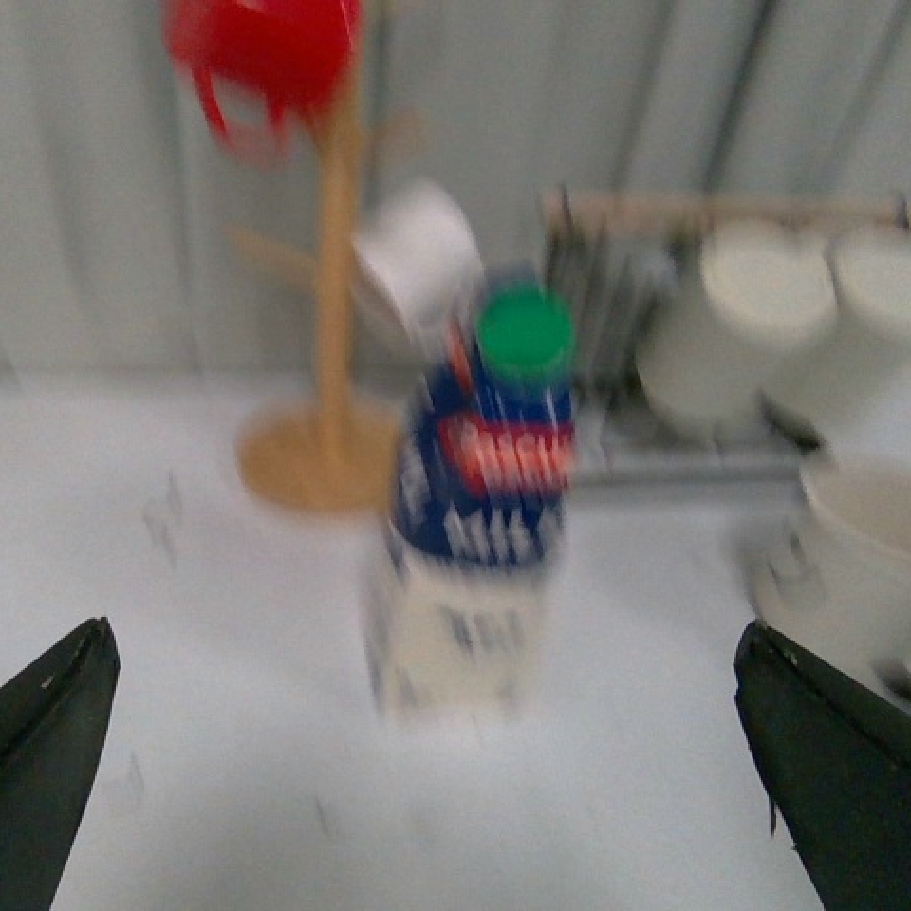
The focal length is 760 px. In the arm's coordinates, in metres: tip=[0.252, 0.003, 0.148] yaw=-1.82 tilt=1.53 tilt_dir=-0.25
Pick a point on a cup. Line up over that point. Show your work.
Cup: pixel (416, 279)
Spot straight below the gripper: below the picture
Gap right in the picture ≈ 0.037 m
Gap up in the picture ≈ 0.356 m
Picture right, in the arm's axes = (cos(yaw), sin(yaw)) = (cos(-1.82), sin(-1.82)) = (-0.247, -0.969)
Picture up, in the arm's axes = (-sin(yaw), cos(yaw)) = (0.969, -0.247)
Move = gap right * picture right + gap up * picture up = 0.037 * (-0.247, -0.969) + 0.356 * (0.969, -0.247) = (0.336, -0.124) m
Target = tip + move = (0.252, 0.003) + (0.336, -0.124) = (0.588, -0.121) m
Length of the move = sqrt(0.336^2 + (-0.124)^2) = 0.358 m
Lined up to begin with (within 0.02 m)? 0.358 >= 0.02, so no
